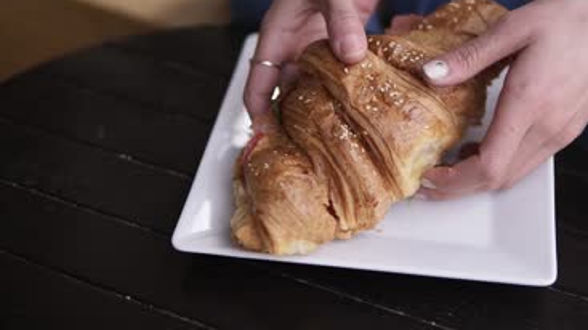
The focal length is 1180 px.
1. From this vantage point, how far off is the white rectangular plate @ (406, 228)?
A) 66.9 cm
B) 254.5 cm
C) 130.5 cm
A
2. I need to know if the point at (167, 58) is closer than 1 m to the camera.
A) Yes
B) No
A
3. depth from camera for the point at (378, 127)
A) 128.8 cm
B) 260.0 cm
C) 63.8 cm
C
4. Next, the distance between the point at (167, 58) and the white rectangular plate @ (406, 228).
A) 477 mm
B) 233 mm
B
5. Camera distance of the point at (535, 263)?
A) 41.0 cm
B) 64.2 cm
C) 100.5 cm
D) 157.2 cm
B
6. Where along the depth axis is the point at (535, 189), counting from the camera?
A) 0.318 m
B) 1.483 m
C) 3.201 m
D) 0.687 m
D
